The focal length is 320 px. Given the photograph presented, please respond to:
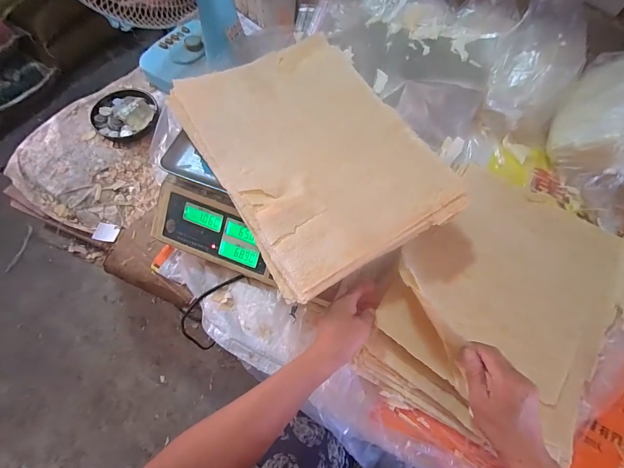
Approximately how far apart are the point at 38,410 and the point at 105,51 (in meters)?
1.40

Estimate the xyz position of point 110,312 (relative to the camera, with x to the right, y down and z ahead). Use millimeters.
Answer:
(-604, 236, 961)

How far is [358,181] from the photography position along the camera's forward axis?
45.8 centimetres

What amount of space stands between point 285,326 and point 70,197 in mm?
495

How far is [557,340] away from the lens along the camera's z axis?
0.46 m

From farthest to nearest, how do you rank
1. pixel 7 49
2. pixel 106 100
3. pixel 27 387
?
pixel 7 49
pixel 27 387
pixel 106 100

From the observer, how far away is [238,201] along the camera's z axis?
429 millimetres

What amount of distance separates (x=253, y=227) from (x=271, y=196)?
0.05 meters

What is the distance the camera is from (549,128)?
2.084ft

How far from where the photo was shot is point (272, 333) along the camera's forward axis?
0.49 meters

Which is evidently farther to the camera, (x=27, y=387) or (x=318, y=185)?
(x=27, y=387)

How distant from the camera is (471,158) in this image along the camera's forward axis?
2.025ft

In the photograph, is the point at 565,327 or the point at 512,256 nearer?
the point at 565,327

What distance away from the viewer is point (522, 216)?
0.56 meters

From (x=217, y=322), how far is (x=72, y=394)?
2.248ft

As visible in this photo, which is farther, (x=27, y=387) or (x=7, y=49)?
(x=7, y=49)

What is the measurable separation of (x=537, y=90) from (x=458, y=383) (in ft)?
1.79

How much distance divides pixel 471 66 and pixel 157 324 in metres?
1.04

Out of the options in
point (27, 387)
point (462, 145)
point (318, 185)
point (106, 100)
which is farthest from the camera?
point (27, 387)

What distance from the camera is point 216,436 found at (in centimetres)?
32.1

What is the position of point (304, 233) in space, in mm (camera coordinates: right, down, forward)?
(-10, 0, 415)

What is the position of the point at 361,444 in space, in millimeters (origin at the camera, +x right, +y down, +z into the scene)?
(73, 313, 476)

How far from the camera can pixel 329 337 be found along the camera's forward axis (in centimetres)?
37.4
